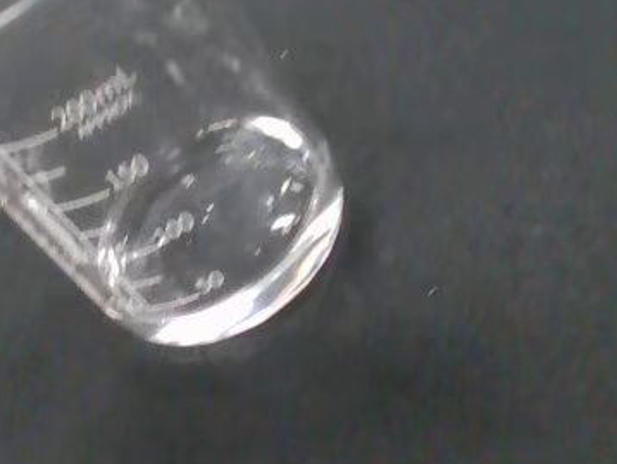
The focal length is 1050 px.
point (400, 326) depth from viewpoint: 0.208 meters.
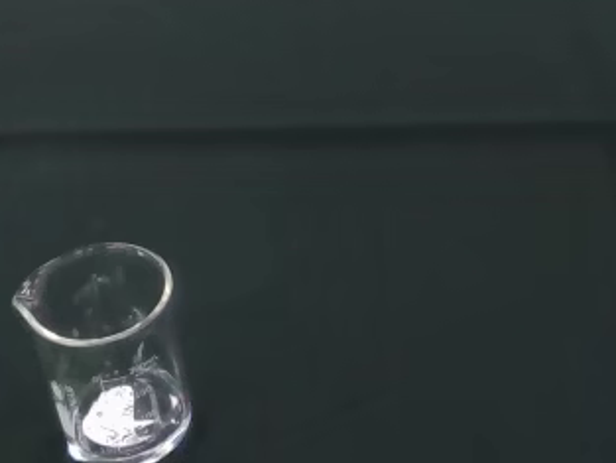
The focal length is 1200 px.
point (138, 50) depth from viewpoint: 0.888 meters.
